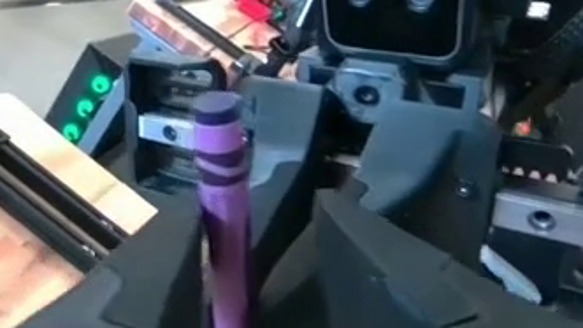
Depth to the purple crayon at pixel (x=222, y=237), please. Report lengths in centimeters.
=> 10 cm
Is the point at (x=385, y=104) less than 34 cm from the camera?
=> yes
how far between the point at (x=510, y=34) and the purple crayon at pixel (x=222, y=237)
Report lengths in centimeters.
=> 16 cm
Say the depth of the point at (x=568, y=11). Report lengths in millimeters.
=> 214 mm
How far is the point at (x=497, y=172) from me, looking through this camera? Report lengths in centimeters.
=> 16 cm
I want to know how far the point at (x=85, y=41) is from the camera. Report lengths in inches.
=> 135 in
